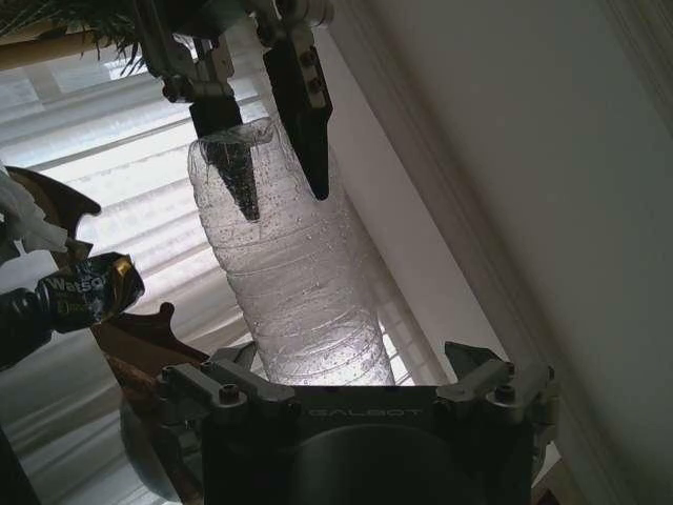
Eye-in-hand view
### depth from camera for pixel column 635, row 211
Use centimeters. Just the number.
148.6

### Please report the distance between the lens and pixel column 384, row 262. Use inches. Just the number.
110.1

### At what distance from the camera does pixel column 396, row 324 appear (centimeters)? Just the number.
287.9

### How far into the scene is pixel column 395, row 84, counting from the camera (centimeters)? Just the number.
211.9

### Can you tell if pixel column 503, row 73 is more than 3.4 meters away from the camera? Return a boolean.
False

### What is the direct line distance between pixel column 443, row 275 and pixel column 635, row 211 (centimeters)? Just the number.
92.5

